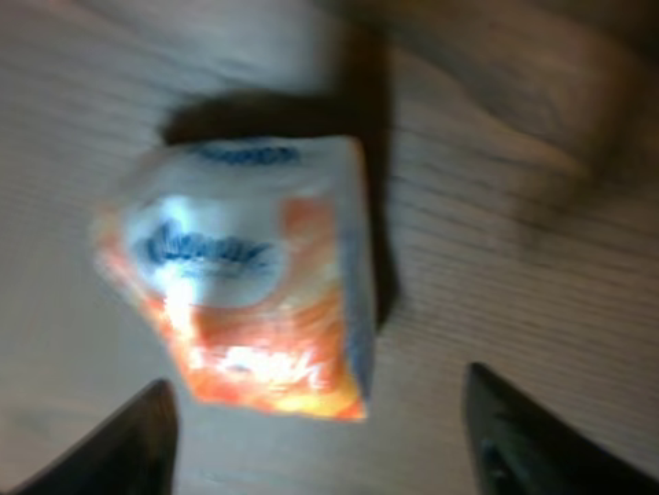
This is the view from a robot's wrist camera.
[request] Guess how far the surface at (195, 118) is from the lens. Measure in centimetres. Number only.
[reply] 10.1
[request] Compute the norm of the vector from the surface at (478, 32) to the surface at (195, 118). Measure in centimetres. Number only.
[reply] 6.2
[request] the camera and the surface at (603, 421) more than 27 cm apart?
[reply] No.
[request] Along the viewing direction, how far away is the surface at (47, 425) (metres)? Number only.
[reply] 0.230
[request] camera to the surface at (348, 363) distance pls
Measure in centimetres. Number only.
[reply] 9.8
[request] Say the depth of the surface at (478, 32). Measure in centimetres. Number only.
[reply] 8.2
